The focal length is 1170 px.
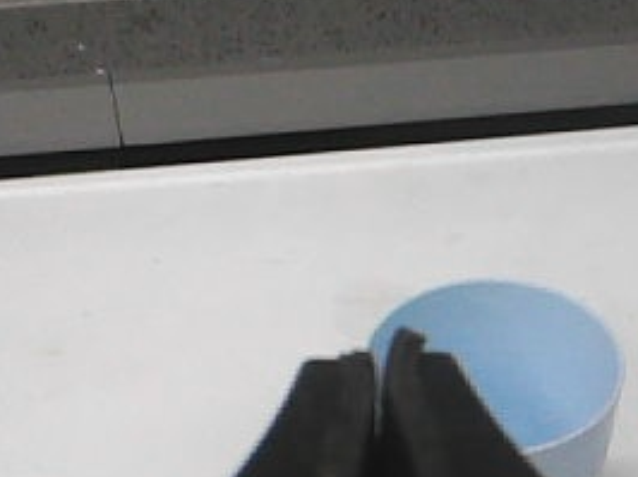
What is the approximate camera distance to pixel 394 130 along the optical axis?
599 mm

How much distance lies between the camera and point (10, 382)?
1.565 ft

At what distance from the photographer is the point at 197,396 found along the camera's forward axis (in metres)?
0.462

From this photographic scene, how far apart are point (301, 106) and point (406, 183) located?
2.69 inches

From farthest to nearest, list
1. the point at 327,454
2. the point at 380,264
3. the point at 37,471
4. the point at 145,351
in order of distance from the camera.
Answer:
the point at 380,264 → the point at 145,351 → the point at 37,471 → the point at 327,454

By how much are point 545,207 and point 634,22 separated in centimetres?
10.0

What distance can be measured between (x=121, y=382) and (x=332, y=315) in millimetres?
89

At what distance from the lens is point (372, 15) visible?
548 mm

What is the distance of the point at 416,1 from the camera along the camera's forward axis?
0.544 meters

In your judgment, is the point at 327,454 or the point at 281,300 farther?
the point at 281,300

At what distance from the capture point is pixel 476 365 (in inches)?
15.31

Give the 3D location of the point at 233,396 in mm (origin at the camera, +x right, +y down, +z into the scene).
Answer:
(-32, 61, 460)

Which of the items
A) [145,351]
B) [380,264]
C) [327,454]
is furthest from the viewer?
[380,264]

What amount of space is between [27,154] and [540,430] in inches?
12.74

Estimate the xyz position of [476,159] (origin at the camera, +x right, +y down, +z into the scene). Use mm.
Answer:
(78, -39, 580)

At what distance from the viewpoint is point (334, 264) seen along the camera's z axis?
520 millimetres

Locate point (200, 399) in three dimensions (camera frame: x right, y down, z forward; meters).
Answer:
(-0.045, 0.061, 0.460)

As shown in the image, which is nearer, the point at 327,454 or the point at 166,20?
the point at 327,454

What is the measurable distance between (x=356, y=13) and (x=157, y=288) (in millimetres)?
157

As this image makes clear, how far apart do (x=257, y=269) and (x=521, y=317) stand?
6.87 inches

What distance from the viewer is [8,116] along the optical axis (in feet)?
1.929

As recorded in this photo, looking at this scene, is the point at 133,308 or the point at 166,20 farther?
the point at 166,20

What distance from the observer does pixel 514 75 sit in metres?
0.581
